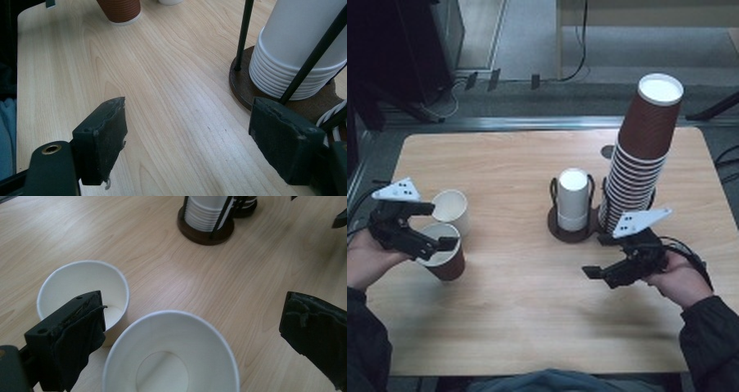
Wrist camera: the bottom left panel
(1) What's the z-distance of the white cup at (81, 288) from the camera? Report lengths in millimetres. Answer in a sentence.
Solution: From the viewpoint of this photo, the white cup at (81, 288) is 188 mm away.
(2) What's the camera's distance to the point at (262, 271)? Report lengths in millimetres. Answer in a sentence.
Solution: The z-distance from the camera to the point at (262, 271) is 302 mm.
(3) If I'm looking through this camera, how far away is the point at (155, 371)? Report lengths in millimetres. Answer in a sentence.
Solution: The camera is separated from the point at (155, 371) by 212 mm.
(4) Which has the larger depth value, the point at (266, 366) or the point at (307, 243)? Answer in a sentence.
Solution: Between the point at (266, 366) and the point at (307, 243), the one lying at greater depth is the point at (307, 243).
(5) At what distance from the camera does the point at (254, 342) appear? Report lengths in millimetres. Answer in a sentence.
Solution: From the look of it, the point at (254, 342) is 242 mm from the camera.
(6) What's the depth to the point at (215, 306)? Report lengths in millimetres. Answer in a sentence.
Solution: The point at (215, 306) appears at a camera distance of 262 mm.
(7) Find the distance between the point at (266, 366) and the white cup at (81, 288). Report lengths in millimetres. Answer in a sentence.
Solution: Measured point to point, the point at (266, 366) and the white cup at (81, 288) are 244 mm apart.
